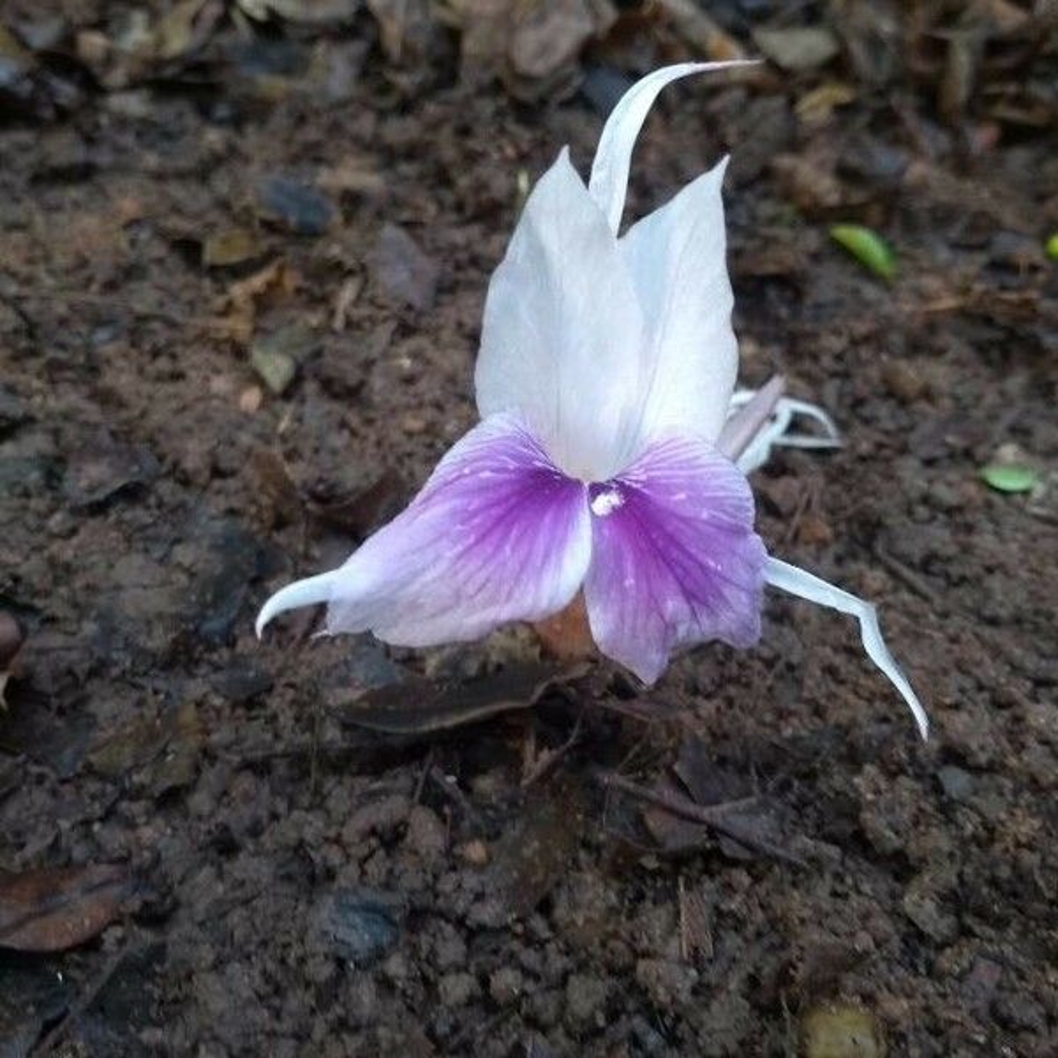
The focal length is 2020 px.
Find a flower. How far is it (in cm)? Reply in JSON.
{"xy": [596, 445], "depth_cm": 30.3}
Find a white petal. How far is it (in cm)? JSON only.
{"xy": [563, 330], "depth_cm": 29.7}
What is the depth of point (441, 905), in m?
0.312
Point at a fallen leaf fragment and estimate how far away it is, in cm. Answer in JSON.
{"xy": [454, 699], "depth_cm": 33.0}
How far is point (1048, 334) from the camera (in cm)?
44.0
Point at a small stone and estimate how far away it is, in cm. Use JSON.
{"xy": [358, 924], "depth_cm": 30.9}
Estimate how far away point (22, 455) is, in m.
0.369
